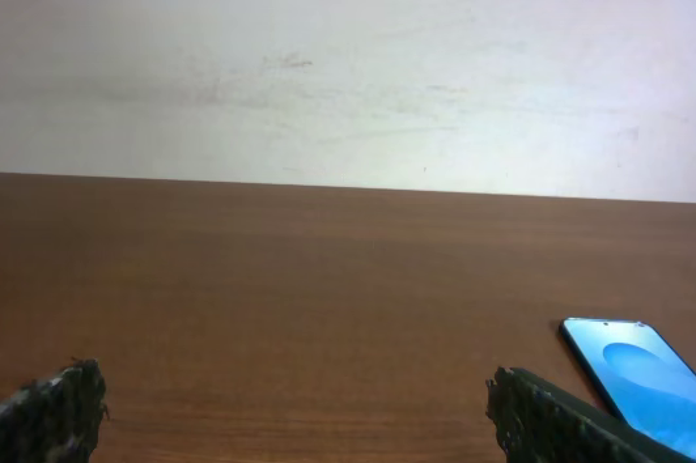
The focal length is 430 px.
1. Left/right offset of the phone at <657, 394> with respect to the end effector?
Right: 10.0 inches.
2. How far forward along the tool axis does the phone at <657, 394> sit relative to the gripper's fingertips?
Approximately 5.9 inches.
